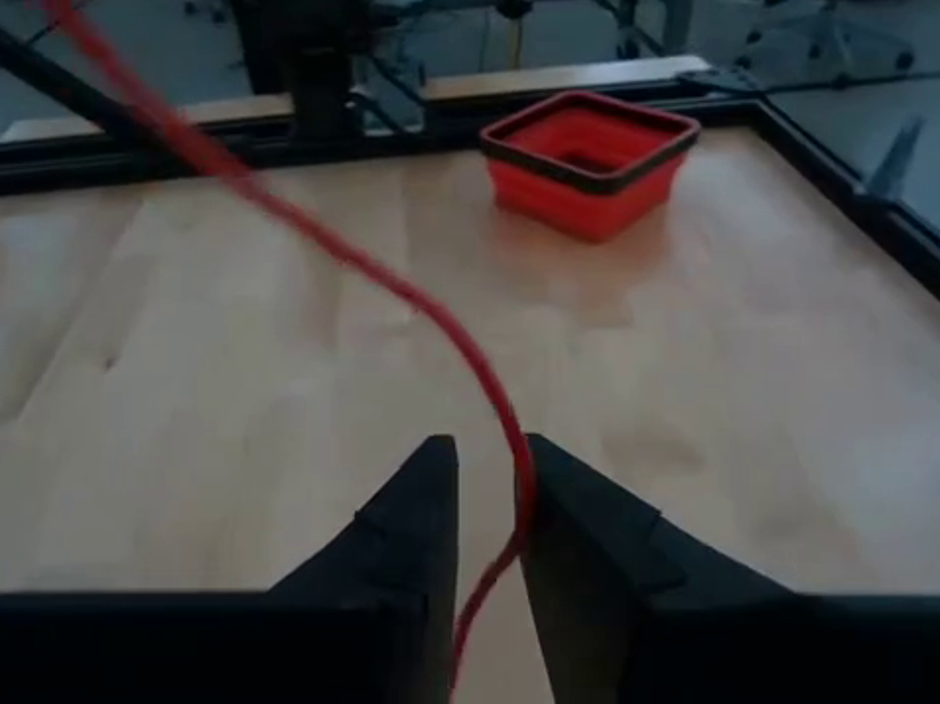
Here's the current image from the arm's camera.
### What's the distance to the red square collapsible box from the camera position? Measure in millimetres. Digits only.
491

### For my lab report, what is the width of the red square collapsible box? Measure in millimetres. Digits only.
134

